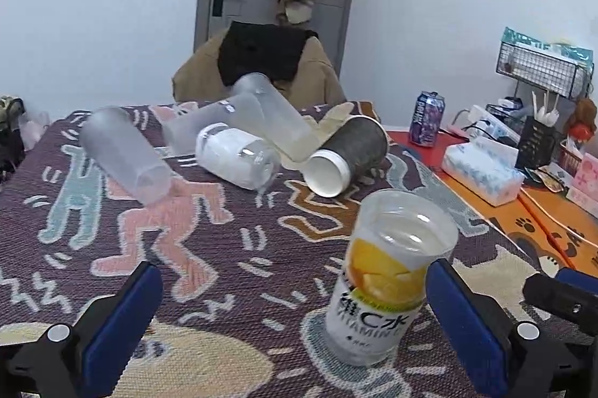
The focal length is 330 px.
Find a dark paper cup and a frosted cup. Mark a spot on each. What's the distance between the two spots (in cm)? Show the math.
Dark paper cup: pixel (356, 148), depth: about 45.6 cm
Frosted cup: pixel (111, 138), depth: about 38.9 cm
Gap across the image: about 32.9 cm
Depth gap = 45.6 - 38.9 = 6.7 cm
Total distance = sqrt(gap across the image^2 + depth gap^2) = sqrt(32.9^2 + 6.7^2) = 33.6 cm
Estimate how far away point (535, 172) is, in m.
0.645
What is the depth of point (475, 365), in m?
0.070
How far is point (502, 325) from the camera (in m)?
0.070
